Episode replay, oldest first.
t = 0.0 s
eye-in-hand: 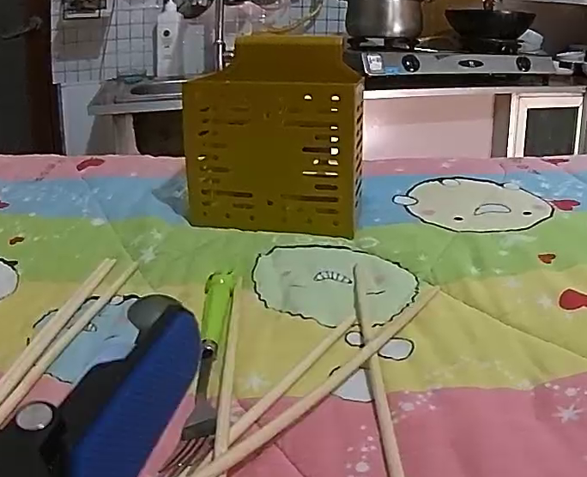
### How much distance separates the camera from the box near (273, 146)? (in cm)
44.1 cm.

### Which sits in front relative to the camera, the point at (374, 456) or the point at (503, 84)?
The point at (374, 456).

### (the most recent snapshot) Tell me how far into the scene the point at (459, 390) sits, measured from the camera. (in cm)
25.4 cm.

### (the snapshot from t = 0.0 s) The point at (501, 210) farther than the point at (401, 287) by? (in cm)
10.5 cm.

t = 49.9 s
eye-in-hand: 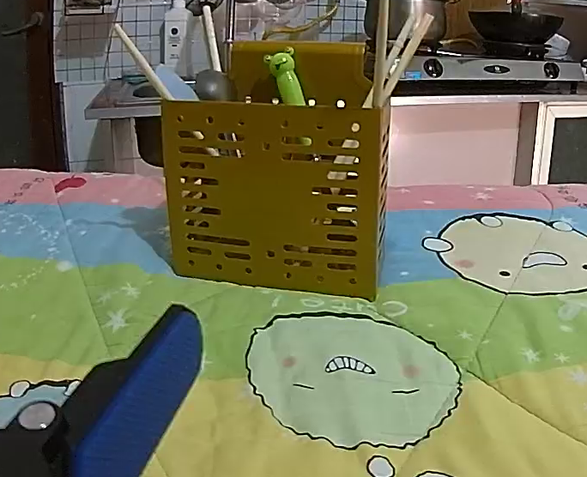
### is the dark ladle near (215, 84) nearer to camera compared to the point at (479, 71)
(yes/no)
Yes.

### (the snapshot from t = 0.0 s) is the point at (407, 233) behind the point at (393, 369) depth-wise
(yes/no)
Yes.

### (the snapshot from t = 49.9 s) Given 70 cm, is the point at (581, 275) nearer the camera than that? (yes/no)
Yes.

